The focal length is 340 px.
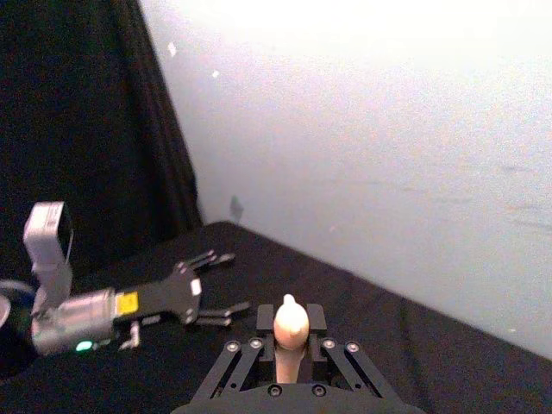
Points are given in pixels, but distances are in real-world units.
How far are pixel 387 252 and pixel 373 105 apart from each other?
22.0cm

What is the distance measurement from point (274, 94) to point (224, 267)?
1.054 feet

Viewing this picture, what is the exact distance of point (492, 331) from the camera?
427mm

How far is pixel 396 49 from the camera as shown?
0.397 metres

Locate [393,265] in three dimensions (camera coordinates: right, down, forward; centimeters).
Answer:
(18.3, 8.9, 51.9)

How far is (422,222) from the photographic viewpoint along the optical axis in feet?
1.487

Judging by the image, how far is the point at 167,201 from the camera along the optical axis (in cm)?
98.6

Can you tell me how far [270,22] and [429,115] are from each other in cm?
30.3

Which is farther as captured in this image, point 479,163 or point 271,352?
point 479,163

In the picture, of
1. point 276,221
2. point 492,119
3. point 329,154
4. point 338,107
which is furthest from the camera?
point 276,221

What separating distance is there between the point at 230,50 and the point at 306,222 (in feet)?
1.178

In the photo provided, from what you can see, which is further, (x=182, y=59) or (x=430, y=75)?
(x=182, y=59)

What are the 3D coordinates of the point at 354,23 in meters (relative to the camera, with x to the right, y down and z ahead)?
(0.101, -0.233, 0.427)

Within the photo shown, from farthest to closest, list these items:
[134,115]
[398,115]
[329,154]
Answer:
[134,115] → [329,154] → [398,115]

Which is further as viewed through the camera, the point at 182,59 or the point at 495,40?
the point at 182,59

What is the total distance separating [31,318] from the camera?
347 mm

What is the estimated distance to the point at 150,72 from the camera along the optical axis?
2.922 feet

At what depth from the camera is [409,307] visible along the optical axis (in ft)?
1.609

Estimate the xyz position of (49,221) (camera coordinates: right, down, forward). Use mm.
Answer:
(-184, 11, 276)

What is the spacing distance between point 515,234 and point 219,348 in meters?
0.402

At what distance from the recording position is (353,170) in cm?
51.7

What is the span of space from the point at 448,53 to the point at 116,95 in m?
0.800

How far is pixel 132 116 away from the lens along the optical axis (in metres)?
0.909
